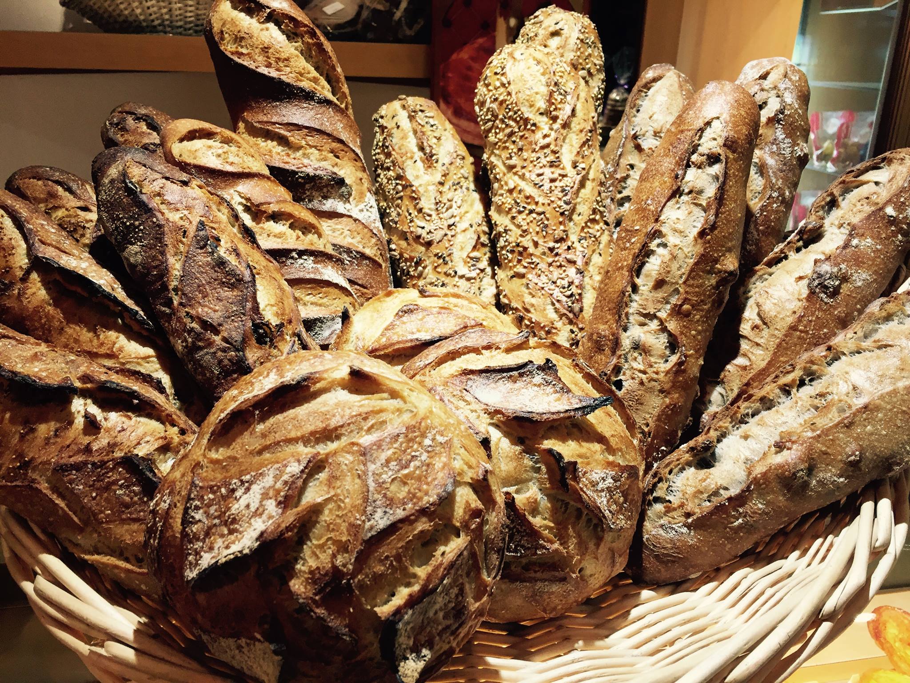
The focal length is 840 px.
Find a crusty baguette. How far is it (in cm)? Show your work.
Pixel: (676, 264)
Edges: (649, 464), (723, 81)
Size in pixels = √((723 - 649)² + (464 - 81)²) = 390 px
Actual size ≈ 26.0 cm
Distance = focal length × actual size / size in pixels = 840 × 26.0 / 390 = 56.0 cm
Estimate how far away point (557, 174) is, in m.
0.654
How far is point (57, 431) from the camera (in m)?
0.455
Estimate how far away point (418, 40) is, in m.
0.725
